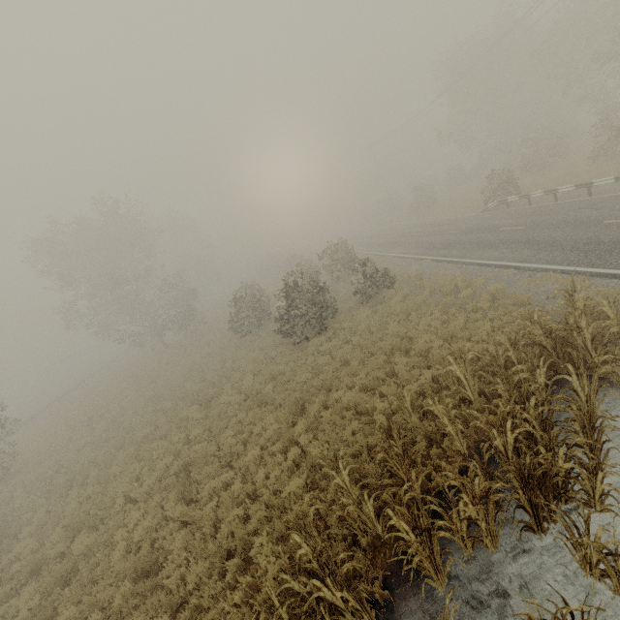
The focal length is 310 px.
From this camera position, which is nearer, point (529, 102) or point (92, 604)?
point (92, 604)

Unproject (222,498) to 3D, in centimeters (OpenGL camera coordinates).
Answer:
(-239, -514, -845)

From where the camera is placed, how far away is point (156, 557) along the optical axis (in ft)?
25.9

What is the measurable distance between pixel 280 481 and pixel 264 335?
14091 millimetres

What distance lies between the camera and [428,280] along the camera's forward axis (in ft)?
52.2

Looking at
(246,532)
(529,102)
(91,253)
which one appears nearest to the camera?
(246,532)

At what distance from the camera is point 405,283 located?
18906mm

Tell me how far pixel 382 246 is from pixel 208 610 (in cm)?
3004

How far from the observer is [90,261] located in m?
30.3

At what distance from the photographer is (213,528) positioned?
8430mm

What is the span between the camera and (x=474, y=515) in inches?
195

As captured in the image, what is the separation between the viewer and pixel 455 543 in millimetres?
5598

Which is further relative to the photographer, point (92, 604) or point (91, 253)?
point (91, 253)

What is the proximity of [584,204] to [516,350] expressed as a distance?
13785mm

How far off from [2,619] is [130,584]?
16.5ft

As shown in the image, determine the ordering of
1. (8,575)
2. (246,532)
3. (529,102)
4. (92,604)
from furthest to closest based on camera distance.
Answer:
(529,102) → (8,575) → (92,604) → (246,532)

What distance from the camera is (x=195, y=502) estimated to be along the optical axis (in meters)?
9.98

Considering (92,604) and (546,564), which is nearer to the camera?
(546,564)

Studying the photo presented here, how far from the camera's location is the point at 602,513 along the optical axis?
16.4ft

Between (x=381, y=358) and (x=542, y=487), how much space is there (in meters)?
7.12
